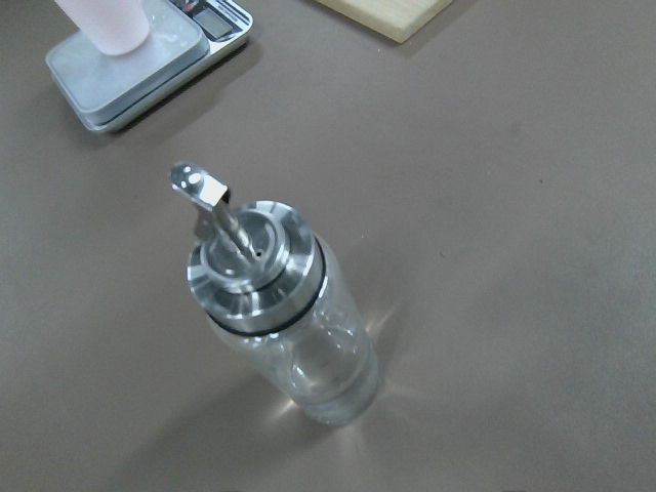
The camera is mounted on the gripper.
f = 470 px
What's the camera depth reading for the spot at pixel (321,290), in inches?
Answer: 7.3
For my depth test, please say which of the spot at pixel (521,306) and the spot at pixel (258,122) is the farther object.
Answer: spot at pixel (258,122)
Which one is closer to the lens, the spot at pixel (222,166) or the spot at pixel (388,376), in this image?
Answer: spot at pixel (388,376)
Could you estimate how far the spot at pixel (81,176) is from the camera, in inches?
Answer: 18.3
Give me the depth of the spot at pixel (103,17). Give it in inches.
Answer: 17.2
So how far is the spot at pixel (521,306) from the spot at pixel (81,176), in inches?
Answer: 16.3
Measure the spot at pixel (258,122) to the spot at pixel (103,17), straight line. Give it in inches.
Answer: 6.7
